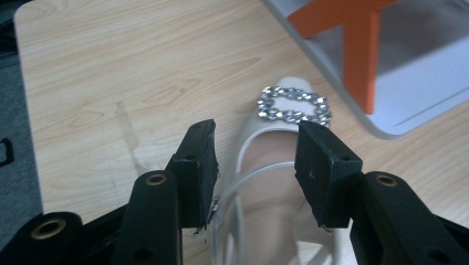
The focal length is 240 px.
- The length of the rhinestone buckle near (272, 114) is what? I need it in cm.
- About 5.7 cm
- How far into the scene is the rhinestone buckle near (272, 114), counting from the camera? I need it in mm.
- About 184 mm
